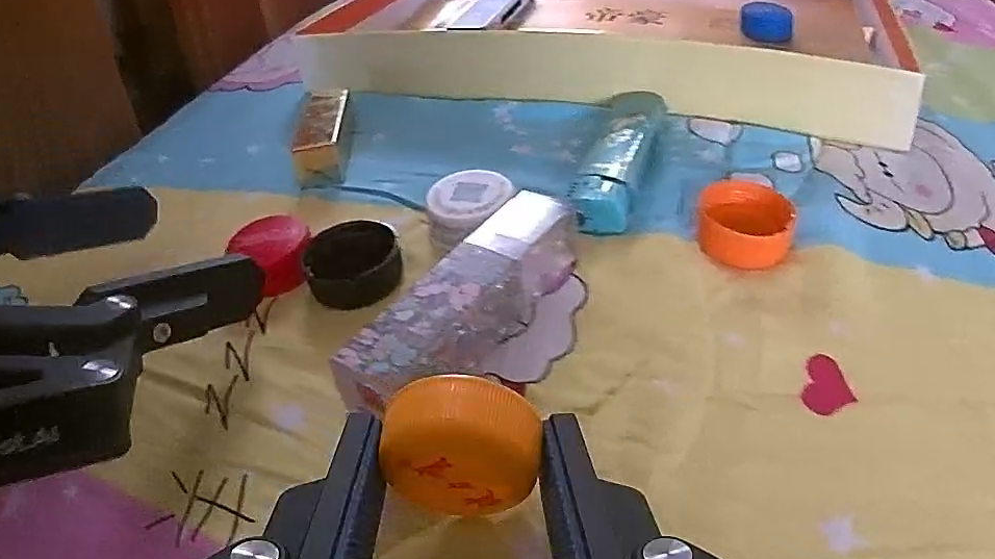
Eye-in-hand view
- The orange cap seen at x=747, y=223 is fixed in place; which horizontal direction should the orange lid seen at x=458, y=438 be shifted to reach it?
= right
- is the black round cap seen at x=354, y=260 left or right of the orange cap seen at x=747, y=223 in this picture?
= left
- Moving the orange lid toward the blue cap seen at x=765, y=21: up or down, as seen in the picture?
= up
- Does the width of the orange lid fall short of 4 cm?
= Yes
